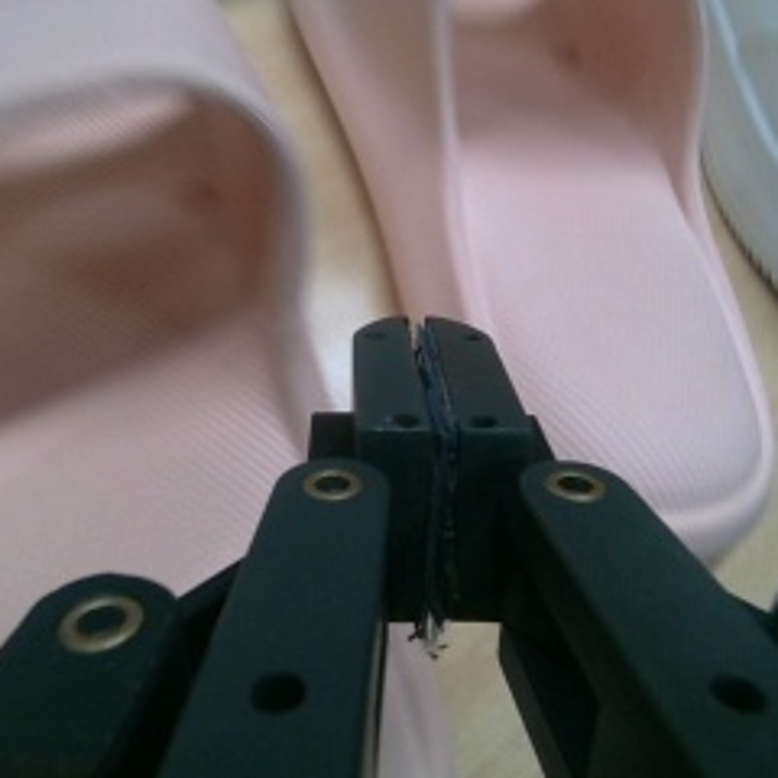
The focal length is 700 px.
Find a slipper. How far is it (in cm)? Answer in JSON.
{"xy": [513, 105], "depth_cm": 22.1}
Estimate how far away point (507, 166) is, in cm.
19.5
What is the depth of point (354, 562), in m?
0.07
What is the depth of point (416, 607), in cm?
8.5
